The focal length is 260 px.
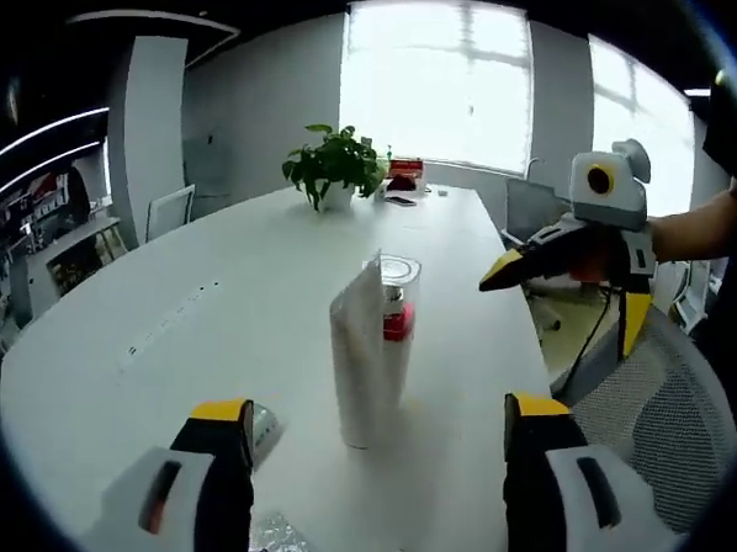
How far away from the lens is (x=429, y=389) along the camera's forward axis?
0.276 m

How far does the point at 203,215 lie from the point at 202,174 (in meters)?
0.600

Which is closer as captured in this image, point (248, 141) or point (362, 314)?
point (362, 314)

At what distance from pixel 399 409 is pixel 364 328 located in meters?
0.174

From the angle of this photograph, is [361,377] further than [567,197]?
No

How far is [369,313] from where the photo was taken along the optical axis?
0.133 meters

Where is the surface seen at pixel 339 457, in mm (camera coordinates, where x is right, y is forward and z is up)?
(-29, 201, -171)

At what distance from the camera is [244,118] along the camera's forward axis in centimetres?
239.1

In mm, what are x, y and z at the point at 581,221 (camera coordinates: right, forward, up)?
(203, 184, 54)

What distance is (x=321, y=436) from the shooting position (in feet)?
0.726

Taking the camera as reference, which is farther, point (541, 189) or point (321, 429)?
point (541, 189)

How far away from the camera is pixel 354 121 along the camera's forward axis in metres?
2.209

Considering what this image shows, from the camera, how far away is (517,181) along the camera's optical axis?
139.8 centimetres

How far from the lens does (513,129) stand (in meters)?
1.809

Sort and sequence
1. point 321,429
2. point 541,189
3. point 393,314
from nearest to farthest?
point 393,314 < point 321,429 < point 541,189

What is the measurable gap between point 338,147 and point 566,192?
2.178 meters

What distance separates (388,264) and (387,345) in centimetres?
5.9

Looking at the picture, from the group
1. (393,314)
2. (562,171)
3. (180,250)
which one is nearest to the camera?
(393,314)

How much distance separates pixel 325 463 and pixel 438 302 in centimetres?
32.0

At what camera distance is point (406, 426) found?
233mm

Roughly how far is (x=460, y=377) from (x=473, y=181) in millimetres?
2239

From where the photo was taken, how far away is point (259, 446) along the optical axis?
0.630 ft

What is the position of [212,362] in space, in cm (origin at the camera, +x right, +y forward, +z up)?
(-21.3, 29.4, -11.7)
